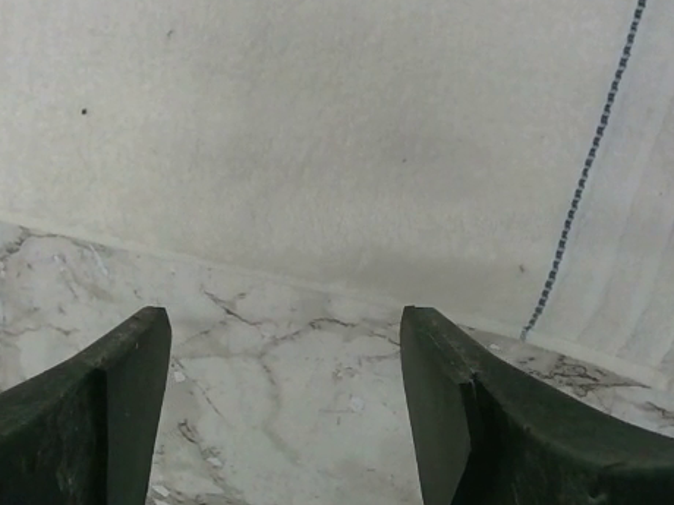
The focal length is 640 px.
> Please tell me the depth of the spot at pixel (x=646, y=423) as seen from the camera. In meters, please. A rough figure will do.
The depth is 0.24 meters.
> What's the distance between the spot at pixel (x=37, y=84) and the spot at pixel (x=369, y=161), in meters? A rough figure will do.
Estimated: 0.15 meters.
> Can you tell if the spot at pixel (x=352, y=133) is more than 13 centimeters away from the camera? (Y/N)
Y
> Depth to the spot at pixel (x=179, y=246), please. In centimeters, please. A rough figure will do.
27 centimeters, roughly.
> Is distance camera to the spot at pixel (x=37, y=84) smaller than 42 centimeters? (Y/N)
Y
